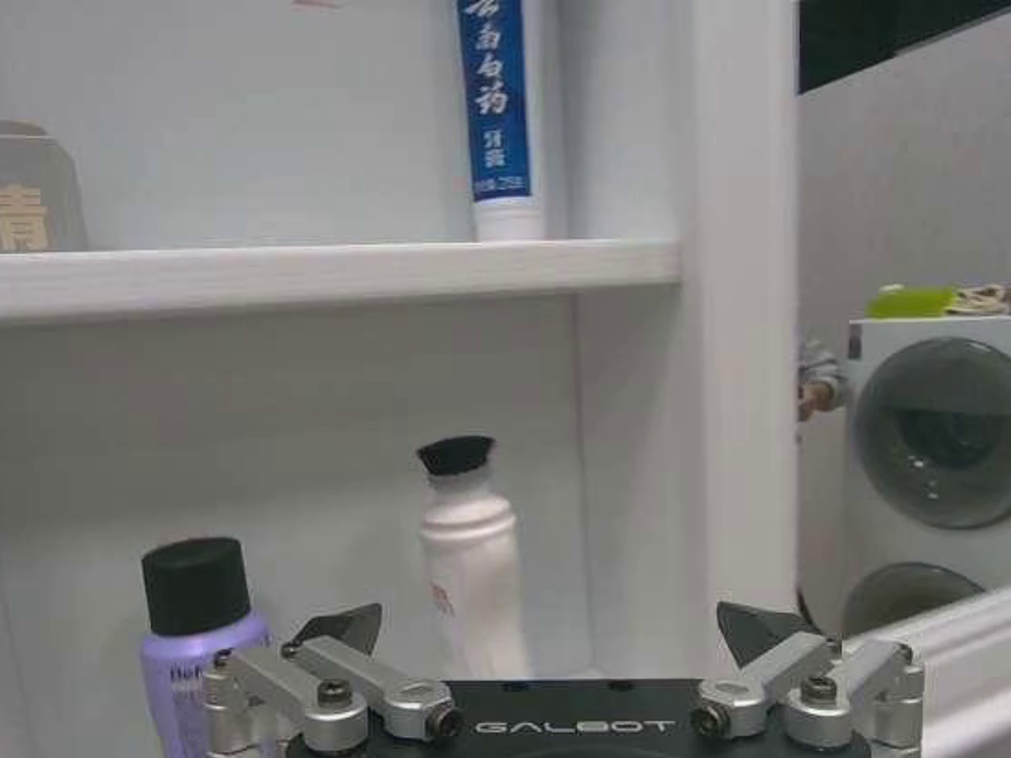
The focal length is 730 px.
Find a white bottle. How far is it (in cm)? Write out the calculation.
Location: (469, 580)
Endpoints: (425, 562), (518, 553)
Apparent size = √((518 - 425)² + (562 - 553)²) = 93 px
Physical size ≈ 3.8 cm
Distance = focal length × physical size / apparent size = 730 × 3.8 / 93 = 29.8 cm
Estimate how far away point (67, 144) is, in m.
0.274
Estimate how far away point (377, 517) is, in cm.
35.2
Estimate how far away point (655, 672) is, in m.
0.347
